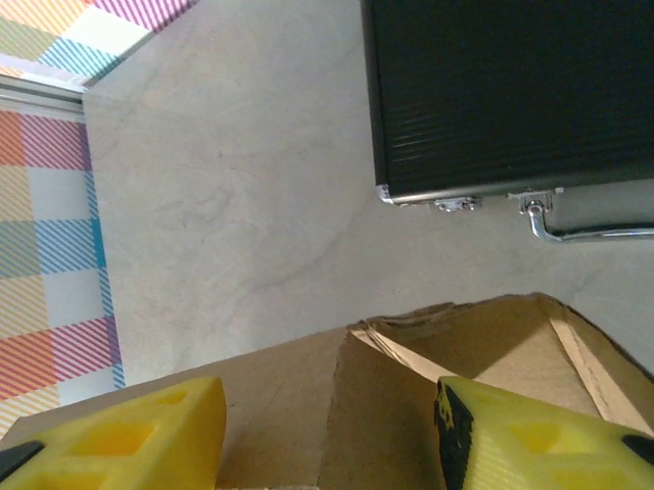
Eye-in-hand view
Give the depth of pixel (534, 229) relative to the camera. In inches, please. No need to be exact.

11 in

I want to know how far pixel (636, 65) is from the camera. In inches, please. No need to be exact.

8 in

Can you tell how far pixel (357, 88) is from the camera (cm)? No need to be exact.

37 cm

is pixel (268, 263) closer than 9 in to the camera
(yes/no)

no

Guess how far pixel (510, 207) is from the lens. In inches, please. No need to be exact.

12 in

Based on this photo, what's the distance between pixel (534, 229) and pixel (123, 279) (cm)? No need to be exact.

59 cm

